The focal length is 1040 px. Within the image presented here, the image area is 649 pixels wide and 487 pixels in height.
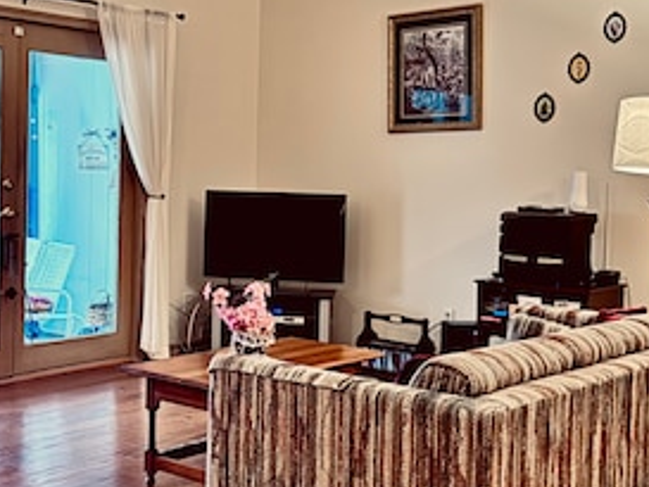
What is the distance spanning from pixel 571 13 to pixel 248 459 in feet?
12.9

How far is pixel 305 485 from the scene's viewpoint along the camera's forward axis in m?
2.79

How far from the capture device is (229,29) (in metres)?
7.09

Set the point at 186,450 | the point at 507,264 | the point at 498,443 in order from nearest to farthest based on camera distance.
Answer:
the point at 498,443, the point at 186,450, the point at 507,264

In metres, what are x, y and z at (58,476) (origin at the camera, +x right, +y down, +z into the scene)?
(-1.09, 0.95, 4.17)

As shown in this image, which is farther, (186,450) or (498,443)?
(186,450)

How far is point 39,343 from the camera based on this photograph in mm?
6089

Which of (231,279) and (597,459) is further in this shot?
(231,279)

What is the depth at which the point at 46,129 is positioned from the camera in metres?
6.02

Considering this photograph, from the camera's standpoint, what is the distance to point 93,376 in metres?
6.14

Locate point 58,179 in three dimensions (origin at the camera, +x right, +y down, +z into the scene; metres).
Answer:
(-1.60, -0.39, 6.10)

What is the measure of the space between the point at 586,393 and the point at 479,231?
358 cm

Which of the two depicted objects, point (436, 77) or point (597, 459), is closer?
point (597, 459)

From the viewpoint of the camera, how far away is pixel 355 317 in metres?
6.97

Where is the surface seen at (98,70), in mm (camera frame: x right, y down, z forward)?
(-1404, -1080, 6296)

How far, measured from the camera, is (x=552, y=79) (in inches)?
238

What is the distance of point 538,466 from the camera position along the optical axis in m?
2.65

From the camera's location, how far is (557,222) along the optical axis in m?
5.47

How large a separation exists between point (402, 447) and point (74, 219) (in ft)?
13.4

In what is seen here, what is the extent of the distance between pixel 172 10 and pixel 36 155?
1.39 meters

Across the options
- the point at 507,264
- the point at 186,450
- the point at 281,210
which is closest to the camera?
the point at 186,450

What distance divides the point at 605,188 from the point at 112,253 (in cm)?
297

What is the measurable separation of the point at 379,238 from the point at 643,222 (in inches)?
67.1
